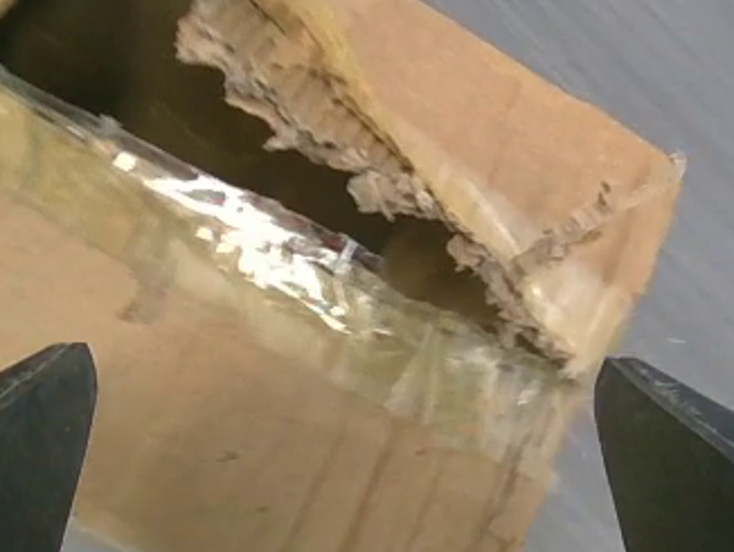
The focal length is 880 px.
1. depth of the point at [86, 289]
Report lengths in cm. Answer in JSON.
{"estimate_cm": 18.8}
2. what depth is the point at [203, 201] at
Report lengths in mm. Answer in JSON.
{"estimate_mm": 200}
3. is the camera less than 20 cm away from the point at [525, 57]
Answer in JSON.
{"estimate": false}
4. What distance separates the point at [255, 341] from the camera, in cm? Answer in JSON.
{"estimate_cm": 19.3}
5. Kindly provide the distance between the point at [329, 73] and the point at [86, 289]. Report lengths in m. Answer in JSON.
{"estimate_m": 0.070}
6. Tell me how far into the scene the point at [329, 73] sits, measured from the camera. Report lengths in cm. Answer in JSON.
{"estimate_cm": 19.2}
